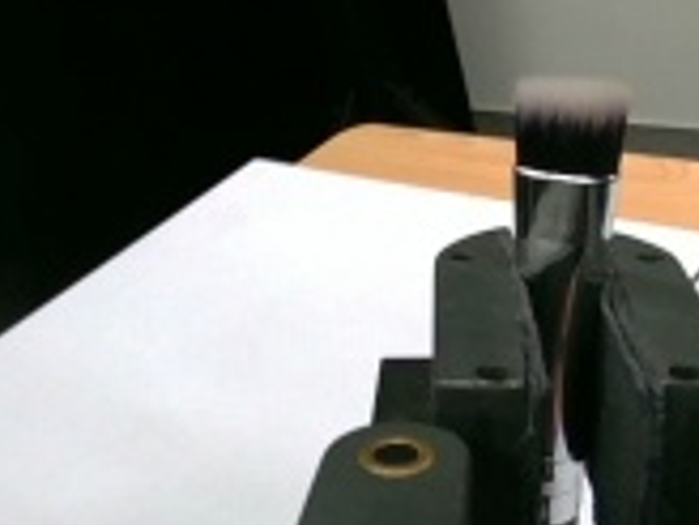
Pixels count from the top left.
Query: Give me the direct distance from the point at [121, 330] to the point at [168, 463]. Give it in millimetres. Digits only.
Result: 131
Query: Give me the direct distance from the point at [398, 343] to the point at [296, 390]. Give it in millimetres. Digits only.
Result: 53
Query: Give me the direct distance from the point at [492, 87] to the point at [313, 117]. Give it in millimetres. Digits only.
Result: 371
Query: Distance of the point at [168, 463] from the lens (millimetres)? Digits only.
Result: 426
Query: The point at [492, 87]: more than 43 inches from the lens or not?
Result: Yep.
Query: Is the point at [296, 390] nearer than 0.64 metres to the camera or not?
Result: Yep.
